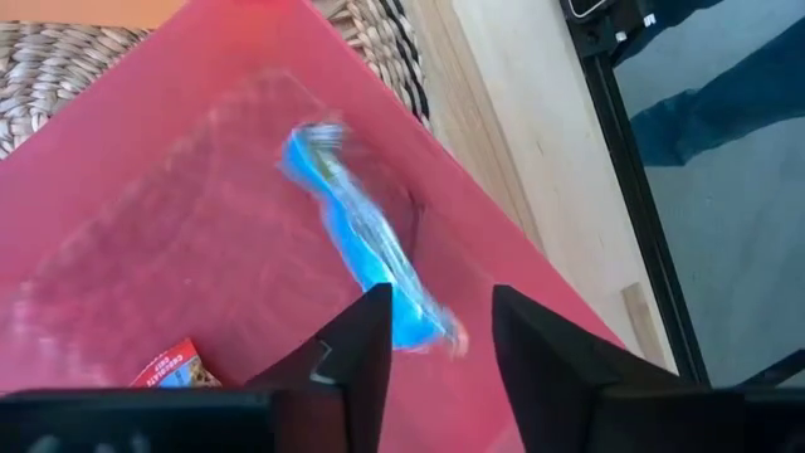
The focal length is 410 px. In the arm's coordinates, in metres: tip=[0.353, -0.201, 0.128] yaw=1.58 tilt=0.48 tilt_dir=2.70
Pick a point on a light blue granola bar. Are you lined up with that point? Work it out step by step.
Light blue granola bar: at (359, 233)
Where the gripper would land: (399, 288)
Error right in the picture ≈ -0.016 m
Error up in the picture ≈ 0.023 m
Picture right, in the arm's axes = (cos(yaw), sin(yaw)) = (cos(1.58), sin(1.58)) = (-0.009, 1.000)
Picture up, in the arm's axes = (-sin(yaw), cos(yaw)) = (-1.000, -0.009)
Move = error right · picture right + error up · picture up = -0.016 · (-0.009, 1.000) + 0.023 · (-1.000, -0.009) = (-0.023, -0.016) m
Target = tip + move = (0.353, -0.201) + (-0.023, -0.016) = (0.330, -0.217) m
Distance to move = √((-0.023)² + (-0.016)²) = 0.028 m
Lined up (within 0.02 m)? 0.028 ≥ 0.02, so no
